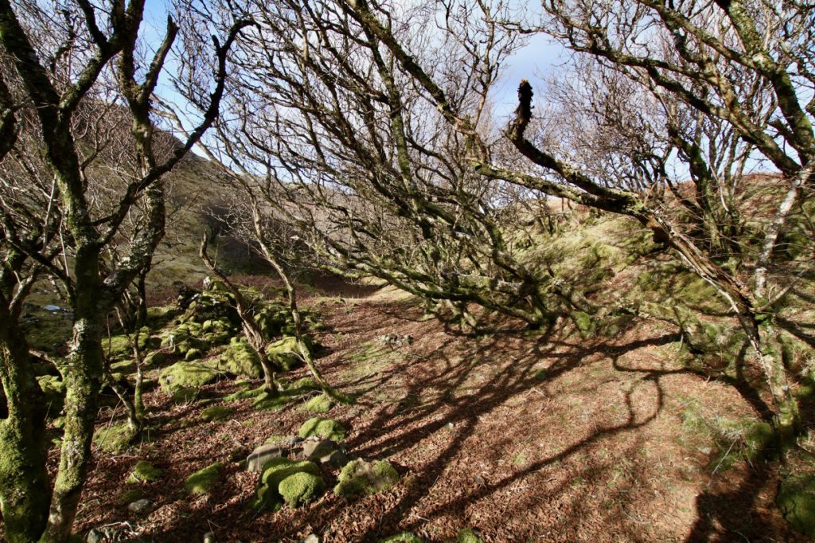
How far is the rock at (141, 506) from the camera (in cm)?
445.7
